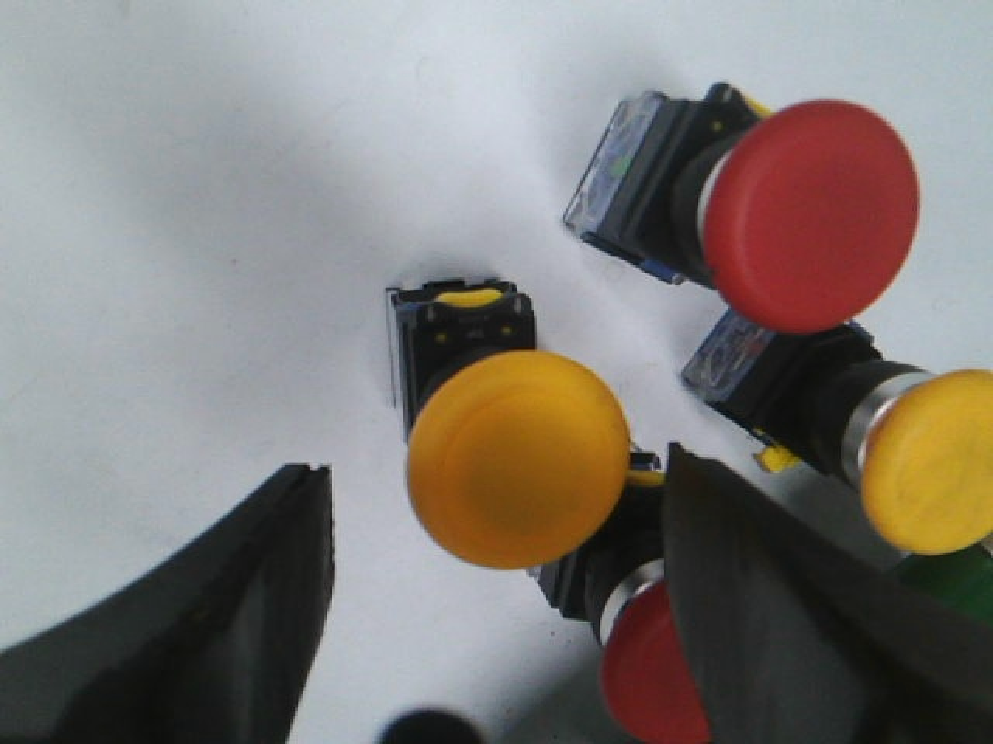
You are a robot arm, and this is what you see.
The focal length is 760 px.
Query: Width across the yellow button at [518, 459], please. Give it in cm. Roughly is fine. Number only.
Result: 4
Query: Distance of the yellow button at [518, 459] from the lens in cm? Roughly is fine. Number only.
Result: 13
